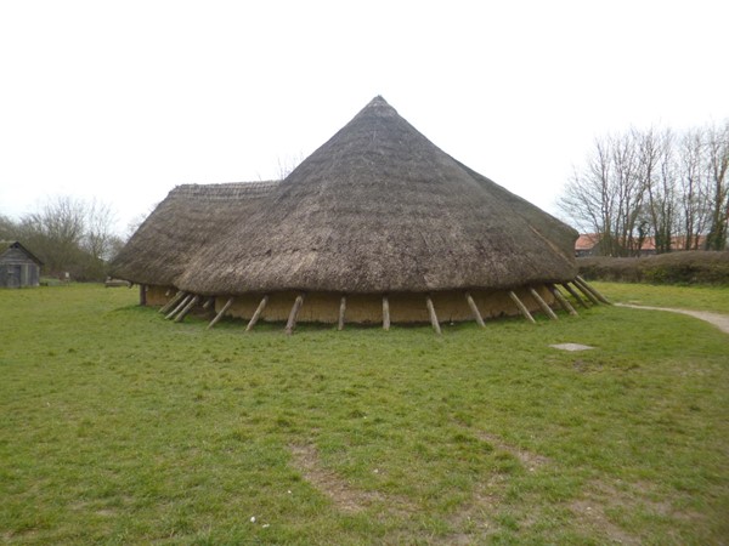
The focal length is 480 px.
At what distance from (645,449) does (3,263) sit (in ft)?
157

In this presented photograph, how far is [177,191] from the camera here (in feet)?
81.1

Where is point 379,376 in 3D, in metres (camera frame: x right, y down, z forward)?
(0.26, 1.74, 7.99)

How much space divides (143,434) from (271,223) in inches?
404

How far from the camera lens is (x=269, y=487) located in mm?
4316

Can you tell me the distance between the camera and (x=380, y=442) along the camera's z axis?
5273 mm

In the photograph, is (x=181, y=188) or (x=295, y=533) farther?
(x=181, y=188)

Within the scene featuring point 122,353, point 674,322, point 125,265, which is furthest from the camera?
point 125,265

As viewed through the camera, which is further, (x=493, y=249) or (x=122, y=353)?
(x=493, y=249)

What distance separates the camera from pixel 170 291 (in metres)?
20.3

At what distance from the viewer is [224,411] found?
6414 mm

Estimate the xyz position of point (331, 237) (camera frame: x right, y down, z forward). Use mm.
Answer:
(-940, -1008, 13391)

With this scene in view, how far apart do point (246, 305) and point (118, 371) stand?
5898mm

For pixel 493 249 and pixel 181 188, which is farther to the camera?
pixel 181 188

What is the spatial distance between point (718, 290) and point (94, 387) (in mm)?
27833

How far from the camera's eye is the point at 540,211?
20.0 metres

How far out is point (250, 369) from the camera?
28.7 feet

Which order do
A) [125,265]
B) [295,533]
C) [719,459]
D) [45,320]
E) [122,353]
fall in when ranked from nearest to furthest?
[295,533]
[719,459]
[122,353]
[45,320]
[125,265]

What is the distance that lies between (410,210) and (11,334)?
484 inches

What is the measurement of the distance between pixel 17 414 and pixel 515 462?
649 centimetres

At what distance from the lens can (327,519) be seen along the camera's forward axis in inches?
148

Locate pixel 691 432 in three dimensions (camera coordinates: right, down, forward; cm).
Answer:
(377, 184, 548)

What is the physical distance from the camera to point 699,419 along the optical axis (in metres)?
5.92
